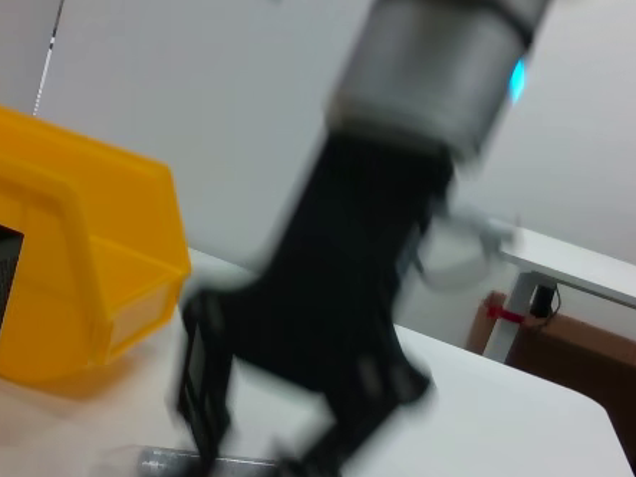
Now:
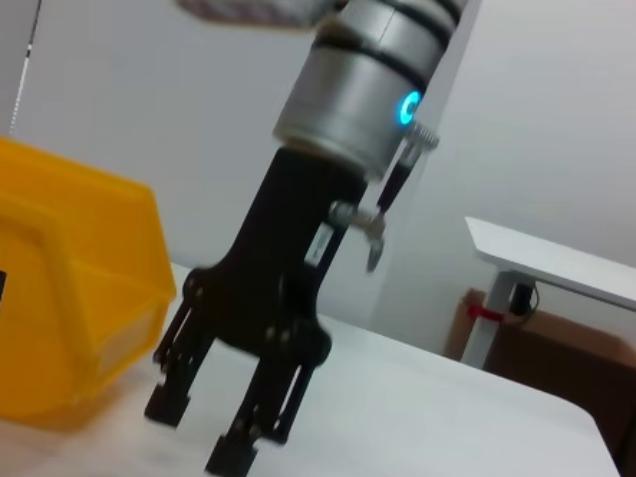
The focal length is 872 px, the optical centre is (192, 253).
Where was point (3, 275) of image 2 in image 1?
[21, 236]
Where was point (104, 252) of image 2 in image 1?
[121, 227]
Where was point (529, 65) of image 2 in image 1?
[556, 66]
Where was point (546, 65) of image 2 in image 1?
[574, 66]
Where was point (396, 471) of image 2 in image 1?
[404, 451]
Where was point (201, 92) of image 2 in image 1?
[223, 78]
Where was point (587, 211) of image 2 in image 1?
[612, 215]
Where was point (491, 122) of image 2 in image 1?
[517, 123]
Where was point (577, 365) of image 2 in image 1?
[597, 369]
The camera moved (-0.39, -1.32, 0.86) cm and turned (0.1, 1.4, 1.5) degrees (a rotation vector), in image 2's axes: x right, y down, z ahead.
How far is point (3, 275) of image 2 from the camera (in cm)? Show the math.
In image 1: (21, 236)
Lens distortion: small
With the camera's turn undone = (21, 236) rotated by (-0.1, -1.4, -1.5) degrees = (-2, 242)
Disparity in y = 242 - 275 = -33 px
Pixels from centre = 242 - 253 = -11 px
Depth = (focal length · move down - pixels from centre · move ahead) / disparity = (872 · (-1.32) - (-11) · 0.86) / (-33) = (-1151.04 - (-9.46)) / (-33) = -1141.58 / (-33) = 34.6 cm
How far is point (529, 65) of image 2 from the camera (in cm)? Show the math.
In image 1: (556, 66)
Lens distortion: small
With the camera's turn undone = (556, 66) rotated by (-0.1, -1.4, -1.5) degrees = (526, 60)
Disparity in y = 60 - 65 = -5 px, too small to triangulate
Depth by eye ≈ 245.2 cm
